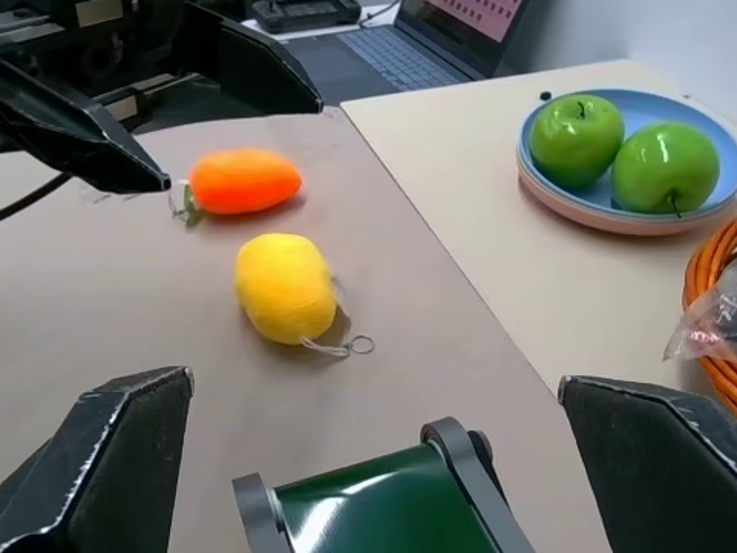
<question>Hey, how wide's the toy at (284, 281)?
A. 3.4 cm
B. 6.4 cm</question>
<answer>B. 6.4 cm</answer>
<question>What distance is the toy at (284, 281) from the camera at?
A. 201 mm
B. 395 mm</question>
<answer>B. 395 mm</answer>
